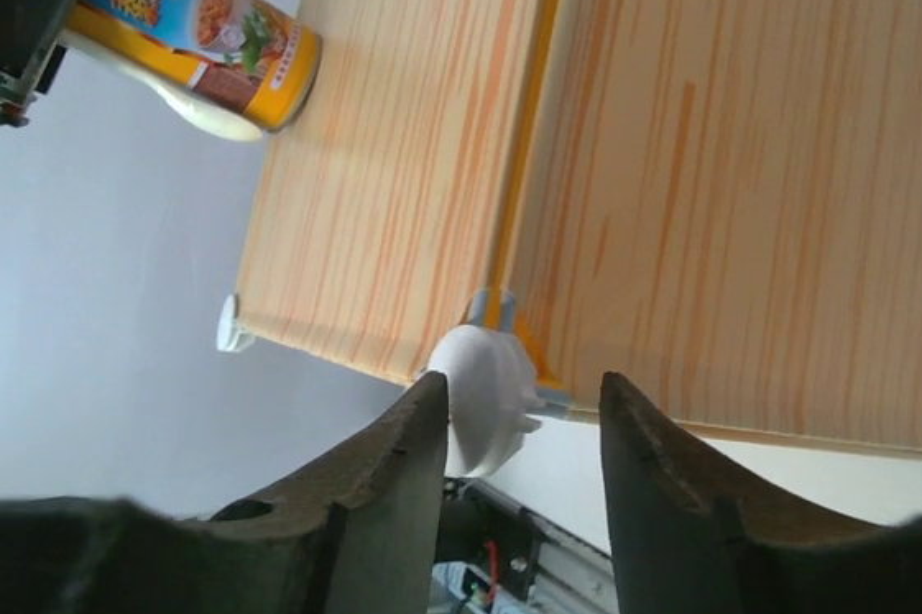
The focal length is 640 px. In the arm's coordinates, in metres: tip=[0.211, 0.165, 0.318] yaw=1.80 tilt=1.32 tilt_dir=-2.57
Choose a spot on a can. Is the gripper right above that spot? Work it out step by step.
Can: at (155, 5)
Going straight down, the gripper lands at: (803, 410)
Offset right in the picture ~ -0.175 m
Offset up in the picture ~ 0.184 m
Picture right, in the arm's axes = (cos(yaw), sin(yaw)) = (cos(1.80), sin(1.80)) = (-0.227, 0.974)
Picture up, in the arm's axes = (-sin(yaw), cos(yaw)) = (-0.974, -0.227)
Move = offset right * picture right + offset up * picture up = -0.175 * (-0.227, 0.974) + 0.184 * (-0.974, -0.227) = (-0.139, -0.212) m
New position = tip + move = (0.211, 0.165) + (-0.139, -0.212) = (0.072, -0.047) m
Length of the move = sqrt((-0.139)**2 + (-0.212)**2) = 0.254 m
Lined up (within 0.02 m)? 0.254 >= 0.02, so no
